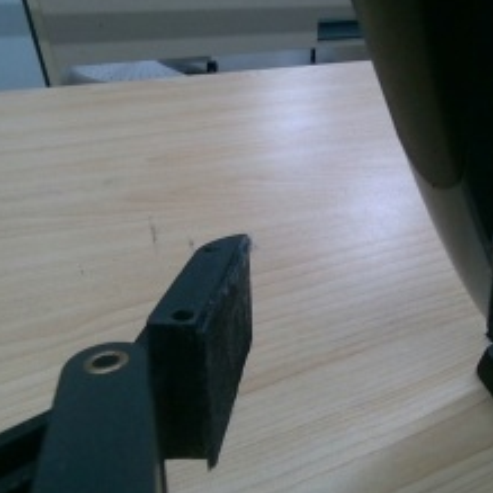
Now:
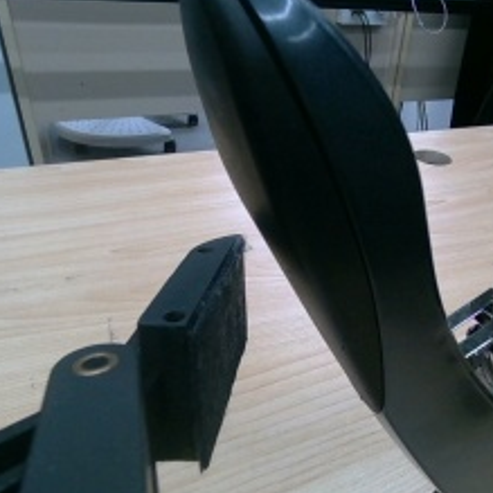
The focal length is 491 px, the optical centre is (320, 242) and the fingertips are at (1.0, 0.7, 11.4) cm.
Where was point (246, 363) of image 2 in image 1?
[287, 255]
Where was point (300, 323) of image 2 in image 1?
[338, 220]
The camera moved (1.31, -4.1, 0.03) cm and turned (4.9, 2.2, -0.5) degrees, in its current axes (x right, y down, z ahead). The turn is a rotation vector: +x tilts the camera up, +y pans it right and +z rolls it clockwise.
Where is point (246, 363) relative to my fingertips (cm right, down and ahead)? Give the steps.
In image 1: (287, 255)
Lens distortion: small
Corrected for the turn = (287, 255) rotated by (-4.9, -2.2, 0.5) degrees = (267, 297)
Disparity in y = 297 - 363 = -66 px
Pixels from centre = 297 - 242 = 55 px
Depth = (focal length * move down - pixels from centre * move ahead) / disparity = (491 * (-4.1) - 55 * 0.03) / (-66) = (-2013.1 - 1.65) / (-66) = -2014.75 / (-66) = 30.5 cm
Right of the camera = (x - centre x) * depth / focal length = (246 - 320) * 30.5 / 491 = -4.6 cm
Down from the camera = (y - centre y) * depth / focal length = (363 - 242) * 30.5 / 491 = 7.5 cm
Offset = (right, down, depth) - fingertips = (-4.6, 7.5, 30.5) - (1.0, 0.7, 11.4) = (-5.6, 6.8, 19.1) cm
Would closing now pinch that exact spot? no
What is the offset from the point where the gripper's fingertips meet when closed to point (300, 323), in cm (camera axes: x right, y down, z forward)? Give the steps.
In image 1: (338, 220)
Lens distortion: small
Corrected for the turn = (338, 220) rotated by (-4.9, -2.2, 0.5) degrees = (319, 262)
Disparity in y = 262 - 323 = -61 px
Pixels from centre = 262 - 242 = 20 px
Depth = (focal length * move down - pixels from centre * move ahead) / disparity = (491 * (-4.1) - 20 * 0.03) / (-61) = (-2013.1 - 0.6) / (-61) = -2013.7 / (-61) = 33.0 cm
Right of the camera = (x - centre x) * depth / focal length = (300 - 320) * 33.0 / 491 = -1.3 cm
Down from the camera = (y - centre y) * depth / focal length = (323 - 242) * 33.0 / 491 = 5.4 cm
Offset = (right, down, depth) - fingertips = (-1.3, 5.4, 33.0) - (1.0, 0.7, 11.4) = (-2.3, 4.7, 21.6) cm
Would closing now pinch that exact spot? no
